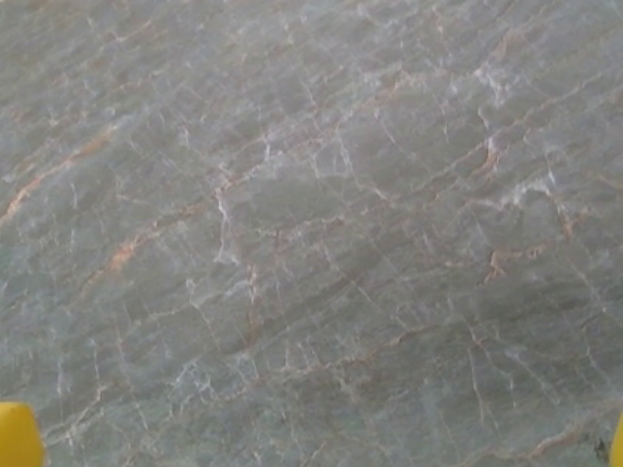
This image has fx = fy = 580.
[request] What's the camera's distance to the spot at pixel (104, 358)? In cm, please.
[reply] 28.0
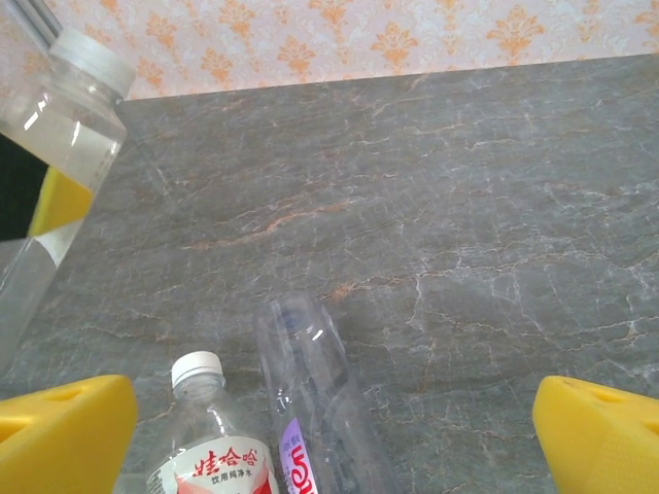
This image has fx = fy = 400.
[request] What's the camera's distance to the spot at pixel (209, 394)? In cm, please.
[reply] 24.3
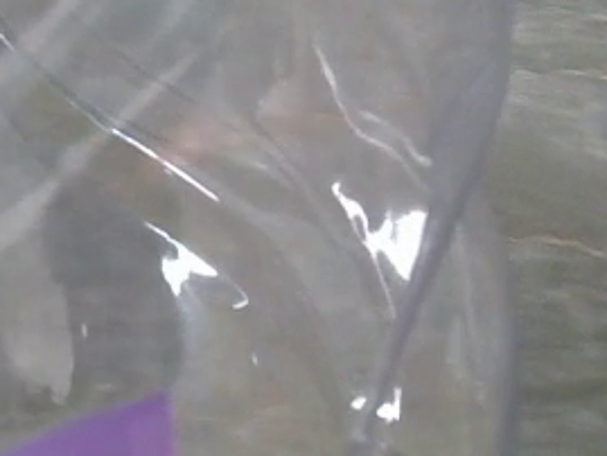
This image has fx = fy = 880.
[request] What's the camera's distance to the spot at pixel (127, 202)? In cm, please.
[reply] 25.6
